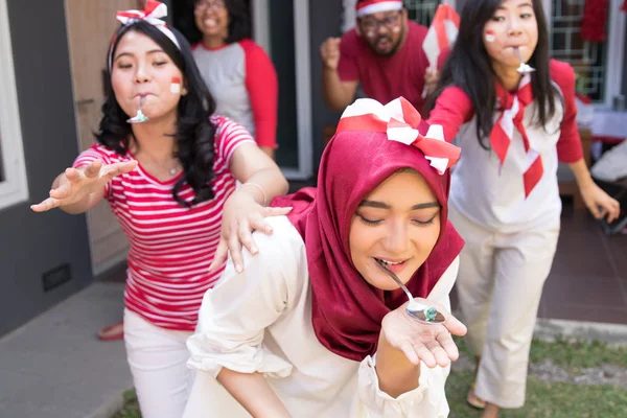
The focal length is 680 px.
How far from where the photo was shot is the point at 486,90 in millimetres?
2477

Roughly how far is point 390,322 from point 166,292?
1004mm

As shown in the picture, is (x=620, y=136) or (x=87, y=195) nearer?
(x=87, y=195)

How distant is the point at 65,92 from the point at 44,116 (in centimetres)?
23

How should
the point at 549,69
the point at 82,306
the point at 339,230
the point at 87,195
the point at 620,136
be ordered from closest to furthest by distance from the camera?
the point at 339,230
the point at 87,195
the point at 549,69
the point at 82,306
the point at 620,136

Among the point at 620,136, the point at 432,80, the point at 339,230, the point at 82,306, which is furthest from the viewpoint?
the point at 620,136

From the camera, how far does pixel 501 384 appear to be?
9.04 ft

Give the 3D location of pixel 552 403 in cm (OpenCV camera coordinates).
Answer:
(108, 88, 311)

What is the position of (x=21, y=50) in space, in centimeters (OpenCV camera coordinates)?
(-158, -85, 370)

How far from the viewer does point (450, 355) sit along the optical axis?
1.19m

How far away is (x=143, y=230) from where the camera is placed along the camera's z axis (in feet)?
6.59

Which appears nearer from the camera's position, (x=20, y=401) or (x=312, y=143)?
(x=20, y=401)

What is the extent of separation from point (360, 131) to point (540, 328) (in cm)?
283

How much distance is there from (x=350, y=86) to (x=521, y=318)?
149 centimetres

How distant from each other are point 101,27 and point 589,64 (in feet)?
18.8

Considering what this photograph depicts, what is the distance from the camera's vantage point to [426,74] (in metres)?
3.15

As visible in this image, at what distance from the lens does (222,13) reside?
345 centimetres

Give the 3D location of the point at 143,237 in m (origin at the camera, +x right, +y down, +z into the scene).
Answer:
(-0.50, 0.09, 2.03)

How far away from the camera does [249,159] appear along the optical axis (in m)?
1.98

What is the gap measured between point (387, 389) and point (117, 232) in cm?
382

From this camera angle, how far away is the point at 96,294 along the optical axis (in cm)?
426

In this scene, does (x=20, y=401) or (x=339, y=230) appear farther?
(x=20, y=401)

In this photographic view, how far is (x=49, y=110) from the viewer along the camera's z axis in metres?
3.94
